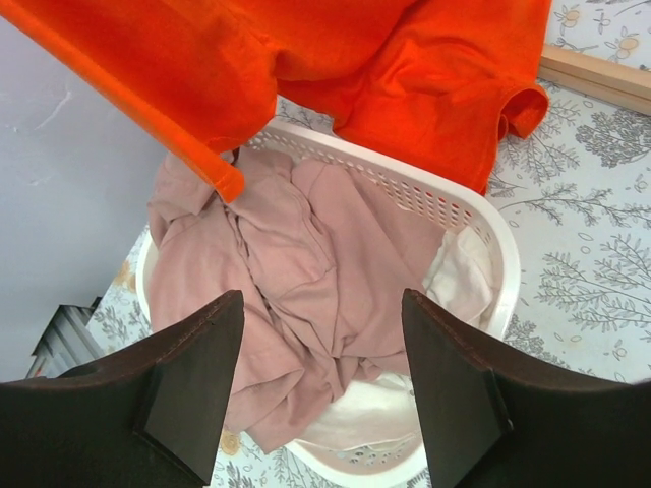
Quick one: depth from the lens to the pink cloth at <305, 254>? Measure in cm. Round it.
It's about 34 cm away.
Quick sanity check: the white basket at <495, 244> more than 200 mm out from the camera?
yep
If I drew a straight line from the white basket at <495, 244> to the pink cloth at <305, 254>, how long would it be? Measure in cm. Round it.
Approximately 15 cm.
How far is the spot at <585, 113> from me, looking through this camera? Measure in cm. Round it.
Approximately 35 cm.
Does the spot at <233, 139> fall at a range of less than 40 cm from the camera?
yep
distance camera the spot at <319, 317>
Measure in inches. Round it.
The spot at <319, 317> sits about 13 in away.
